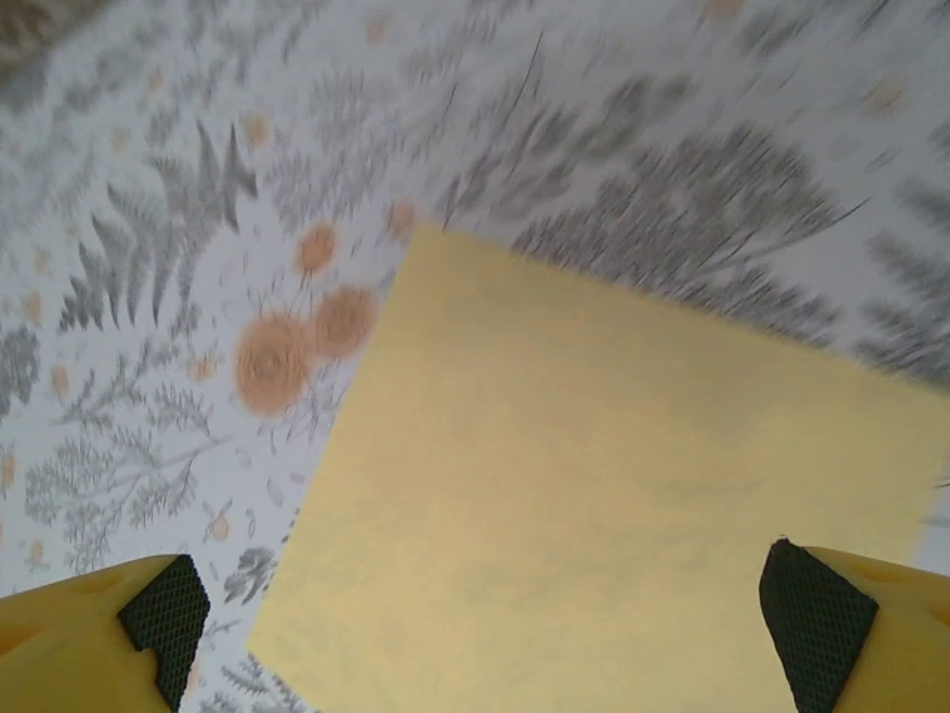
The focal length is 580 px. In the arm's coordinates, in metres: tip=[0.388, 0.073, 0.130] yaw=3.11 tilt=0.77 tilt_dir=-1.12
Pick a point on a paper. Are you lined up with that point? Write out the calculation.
Paper: at (594, 492)
Spot straight below the gripper: (622, 529)
Gap right in the picture: about -0.008 m
Gap up in the picture: about 0.012 m
Picture right, in the arm's axes = (cos(yaw), sin(yaw)) = (cos(3.11), sin(3.11)) = (-1.000, 0.032)
Picture up, in the arm's axes = (-sin(yaw), cos(yaw)) = (-0.032, -1.000)
Move = gap right * picture right + gap up * picture up = -0.008 * (-1.000, 0.032) + 0.012 * (-0.032, -1.000) = (0.008, -0.012) m
Target = tip + move = (0.388, 0.073) + (0.008, -0.012) = (0.396, 0.061) m
Length of the move = sqrt(0.008^2 + (-0.012)^2) = 0.014 m
Lined up (within 0.02 m)? 0.014 < 0.02, so yes
